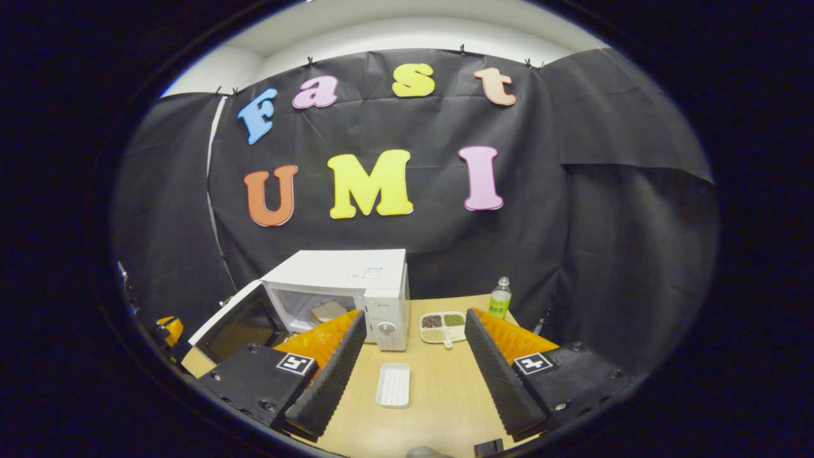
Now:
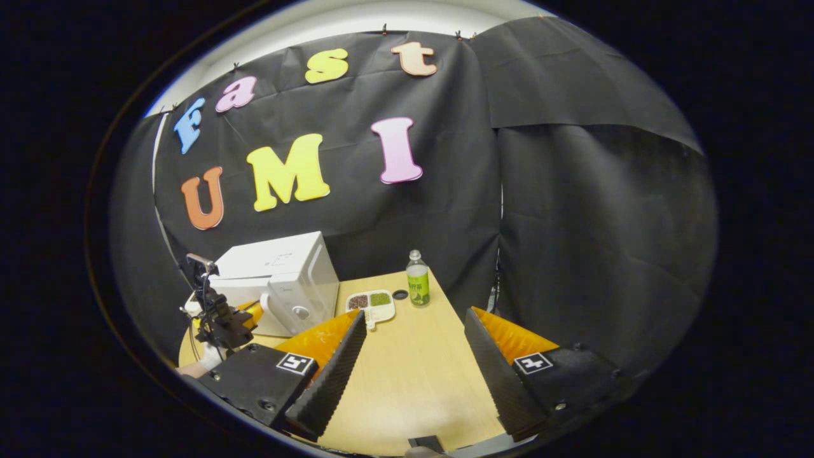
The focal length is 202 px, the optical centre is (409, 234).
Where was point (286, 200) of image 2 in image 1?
[366, 211]
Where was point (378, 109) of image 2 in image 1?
[465, 134]
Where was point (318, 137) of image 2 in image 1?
[406, 154]
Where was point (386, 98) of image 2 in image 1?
[472, 124]
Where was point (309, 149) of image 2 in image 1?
[396, 164]
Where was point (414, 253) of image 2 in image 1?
[504, 279]
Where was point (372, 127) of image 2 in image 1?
[460, 152]
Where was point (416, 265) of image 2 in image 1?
[502, 291]
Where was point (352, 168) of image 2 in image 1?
[437, 190]
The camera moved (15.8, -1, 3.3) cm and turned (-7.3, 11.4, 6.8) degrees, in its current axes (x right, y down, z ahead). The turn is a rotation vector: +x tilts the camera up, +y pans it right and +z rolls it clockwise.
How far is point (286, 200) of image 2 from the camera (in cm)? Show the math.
Same point in image 1: (366, 211)
Lens distortion: too large to triangulate
Depth ≈ 72.3 cm
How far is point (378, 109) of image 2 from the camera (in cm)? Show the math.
Same point in image 1: (465, 134)
Lens distortion: too large to triangulate
Depth ≈ 67.0 cm
